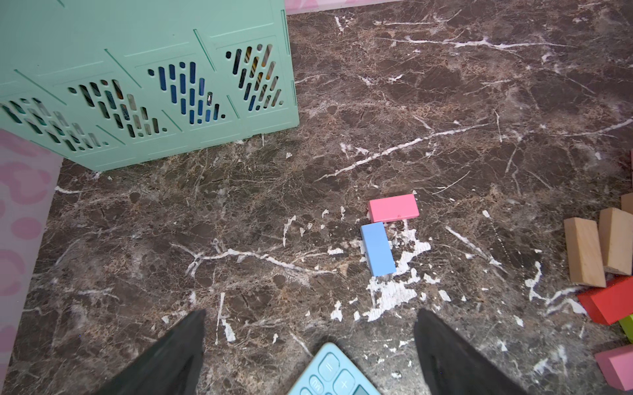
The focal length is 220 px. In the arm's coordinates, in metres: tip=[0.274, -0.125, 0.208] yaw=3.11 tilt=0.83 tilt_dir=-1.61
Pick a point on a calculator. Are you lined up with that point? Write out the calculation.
Calculator: at (332, 376)
Going straight down, the gripper lands at: (308, 298)
Gap right in the image ≈ 0.026 m
Gap up in the image ≈ -0.072 m
Image right, in the arm's axes = (cos(yaw), sin(yaw)) = (cos(3.11), sin(3.11)) = (-1.000, 0.032)
Image up, in the arm's axes = (-sin(yaw), cos(yaw)) = (-0.032, -1.000)
Move = gap right * image right + gap up * image up = 0.026 * (-1.000, 0.032) + (-0.072) * (-0.032, -1.000) = (-0.024, 0.073) m
Target = tip + move = (0.274, -0.125) + (-0.024, 0.073) = (0.250, -0.052) m
Length of the move = sqrt((-0.024)^2 + 0.073^2) = 0.077 m
Lined up (within 0.02 m)? 0.077 >= 0.02, so no
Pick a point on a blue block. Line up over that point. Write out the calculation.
Blue block: at (379, 255)
Going straight down, the gripper lands at: (308, 298)
Gap right in the image ≈ 0.088 m
Gap up in the image ≈ 0.047 m
Image right, in the arm's axes = (cos(yaw), sin(yaw)) = (cos(3.11), sin(3.11)) = (-1.000, 0.032)
Image up, in the arm's axes = (-sin(yaw), cos(yaw)) = (-0.032, -1.000)
Move = gap right * image right + gap up * image up = 0.088 * (-1.000, 0.032) + 0.047 * (-0.032, -1.000) = (-0.090, -0.044) m
Target = tip + move = (0.274, -0.125) + (-0.090, -0.044) = (0.184, -0.169) m
Length of the move = sqrt((-0.090)^2 + (-0.044)^2) = 0.100 m
Lined up before moving (within 0.02 m)? 0.100 >= 0.02, so no
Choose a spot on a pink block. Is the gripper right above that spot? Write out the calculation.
Pink block: at (396, 207)
Going straight down, the gripper lands at: (308, 298)
Gap right in the image ≈ 0.116 m
Gap up in the image ≈ 0.104 m
Image right, in the arm's axes = (cos(yaw), sin(yaw)) = (cos(3.11), sin(3.11)) = (-1.000, 0.032)
Image up, in the arm's axes = (-sin(yaw), cos(yaw)) = (-0.032, -1.000)
Move = gap right * image right + gap up * image up = 0.116 * (-1.000, 0.032) + 0.104 * (-0.032, -1.000) = (-0.119, -0.100) m
Target = tip + move = (0.274, -0.125) + (-0.119, -0.100) = (0.155, -0.225) m
Length of the move = sqrt((-0.119)^2 + (-0.100)^2) = 0.155 m
Lined up (within 0.02 m)? 0.155 >= 0.02, so no
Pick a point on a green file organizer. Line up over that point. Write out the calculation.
Green file organizer: at (133, 81)
Going straight down, the gripper lands at: (308, 298)
Gap right in the image ≈ -0.180 m
Gap up in the image ≈ 0.199 m
Image right, in the arm's axes = (cos(yaw), sin(yaw)) = (cos(3.11), sin(3.11)) = (-1.000, 0.032)
Image up, in the arm's axes = (-sin(yaw), cos(yaw)) = (-0.032, -1.000)
Move = gap right * image right + gap up * image up = -0.180 * (-1.000, 0.032) + 0.199 * (-0.032, -1.000) = (0.174, -0.205) m
Target = tip + move = (0.274, -0.125) + (0.174, -0.205) = (0.448, -0.330) m
Length of the move = sqrt(0.174^2 + (-0.205)^2) = 0.269 m
Lined up before moving (within 0.02 m)? 0.269 >= 0.02, so no
